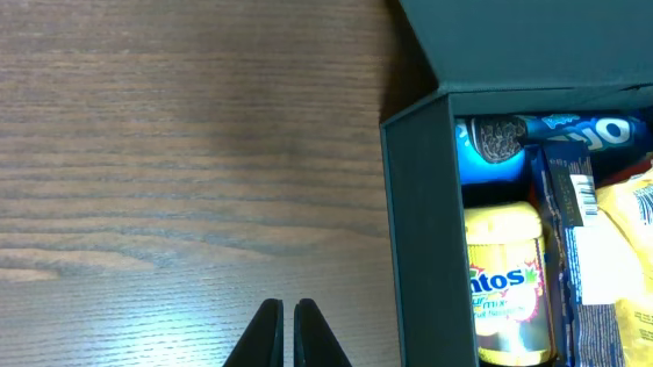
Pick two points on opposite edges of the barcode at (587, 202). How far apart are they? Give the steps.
Actual size ≈ 2.8 cm
Edges: (580, 174), (592, 223)
Size in pixels = √((592 - 580)² + (223 - 174)²) = 50 px
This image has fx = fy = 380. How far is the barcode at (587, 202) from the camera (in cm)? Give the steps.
Distance = focal length · actual size / size in pixels = 380 · 2.8 / 50 = 21.3 cm
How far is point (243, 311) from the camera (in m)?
0.249
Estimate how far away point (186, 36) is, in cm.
25.3
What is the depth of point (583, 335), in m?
0.196
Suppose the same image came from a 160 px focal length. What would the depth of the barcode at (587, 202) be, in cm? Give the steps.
Distance = focal length · actual size / size in pixels = 160 · 2.8 / 50 = 9.0 cm
